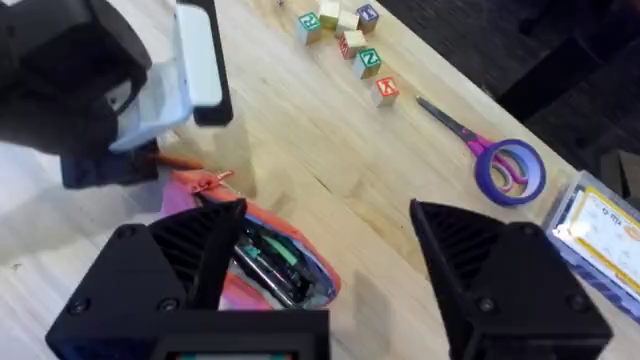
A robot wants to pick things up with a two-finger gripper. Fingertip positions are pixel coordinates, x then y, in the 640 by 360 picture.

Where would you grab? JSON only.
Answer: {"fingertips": [[346, 74], [386, 66]]}

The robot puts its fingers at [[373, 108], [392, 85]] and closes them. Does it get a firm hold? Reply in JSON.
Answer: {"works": true}

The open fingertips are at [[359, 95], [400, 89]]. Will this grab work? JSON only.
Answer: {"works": true}

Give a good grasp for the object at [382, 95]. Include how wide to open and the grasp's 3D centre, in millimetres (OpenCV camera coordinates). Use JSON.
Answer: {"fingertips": [[366, 112], [397, 81]], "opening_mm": 81, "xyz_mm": [88, -119, 556]}

